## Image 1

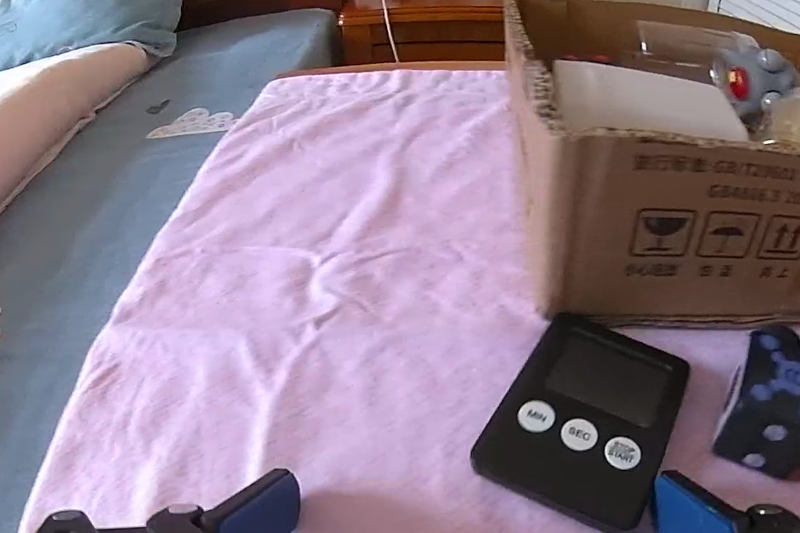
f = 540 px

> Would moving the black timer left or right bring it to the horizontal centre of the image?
left
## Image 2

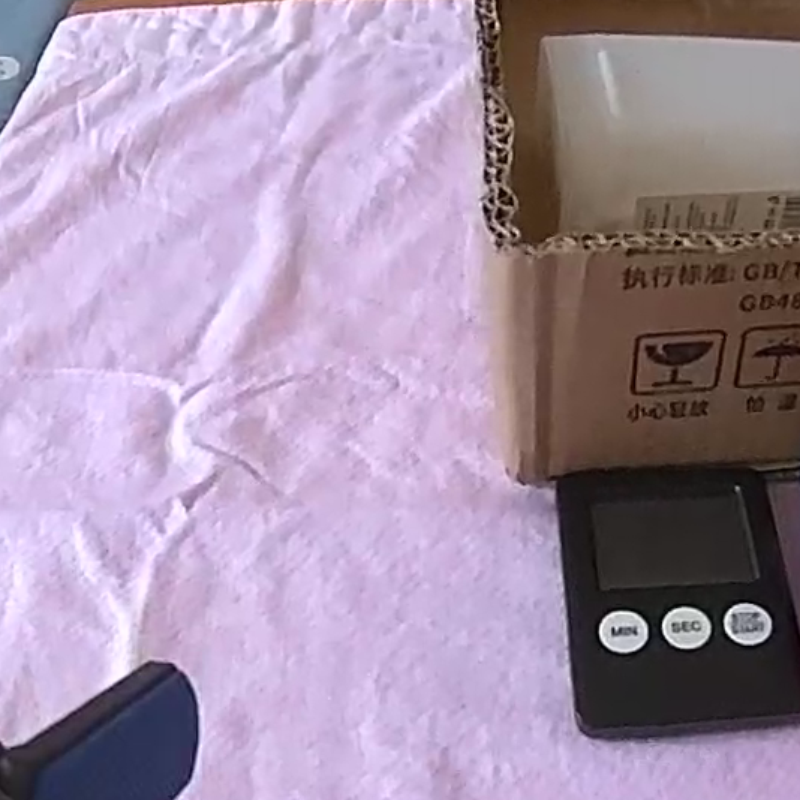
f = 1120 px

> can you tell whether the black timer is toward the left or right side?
right
